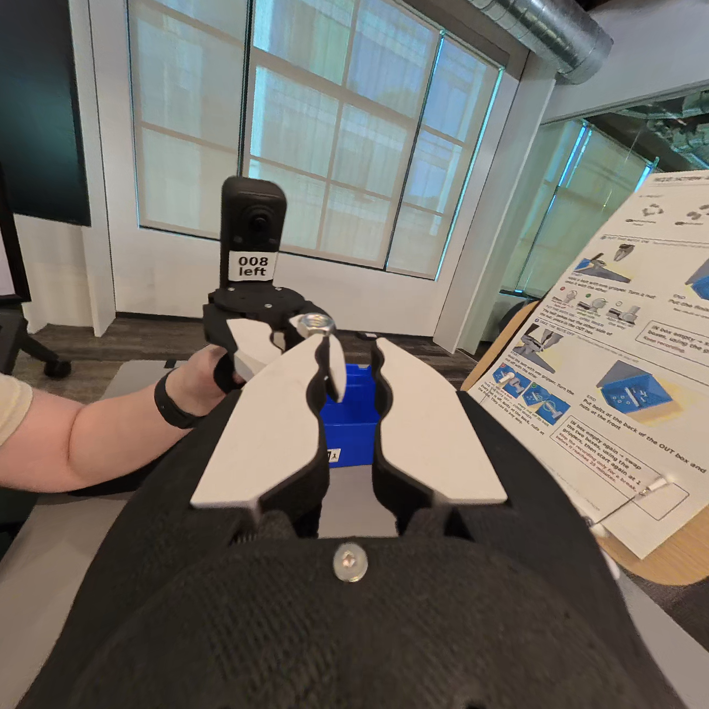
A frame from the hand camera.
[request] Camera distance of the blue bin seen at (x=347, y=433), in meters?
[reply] 0.473m
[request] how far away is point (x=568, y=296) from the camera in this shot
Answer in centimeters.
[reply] 45.4cm
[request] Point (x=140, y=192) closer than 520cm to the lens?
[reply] yes
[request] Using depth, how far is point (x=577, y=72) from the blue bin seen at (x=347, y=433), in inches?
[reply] 143.3in
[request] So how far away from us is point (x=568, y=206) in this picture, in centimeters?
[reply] 392.9cm
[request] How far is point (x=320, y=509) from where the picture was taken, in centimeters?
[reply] 42.9cm
